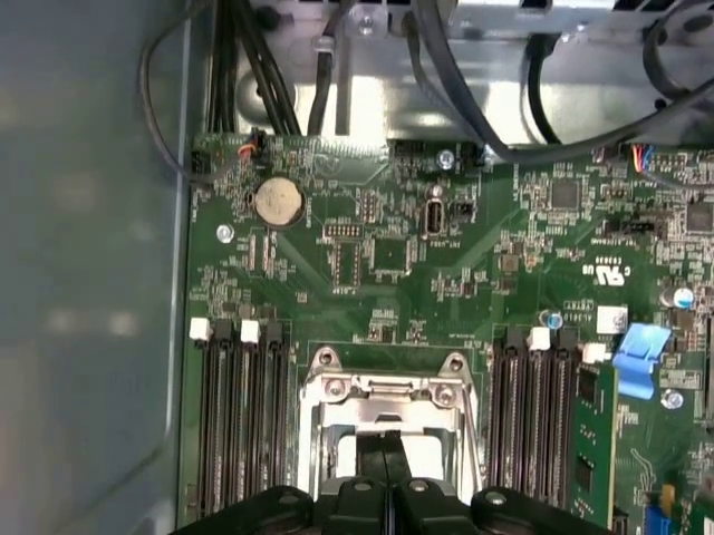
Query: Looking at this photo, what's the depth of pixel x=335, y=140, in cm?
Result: 19.3 centimetres
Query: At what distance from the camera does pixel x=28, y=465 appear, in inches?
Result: 4.3 inches
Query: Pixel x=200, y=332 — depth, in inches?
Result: 6.9 inches
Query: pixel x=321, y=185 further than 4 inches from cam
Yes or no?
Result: yes
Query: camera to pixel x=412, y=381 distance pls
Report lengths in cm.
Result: 18.5 centimetres
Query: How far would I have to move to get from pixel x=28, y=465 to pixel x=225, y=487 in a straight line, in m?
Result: 0.097 metres
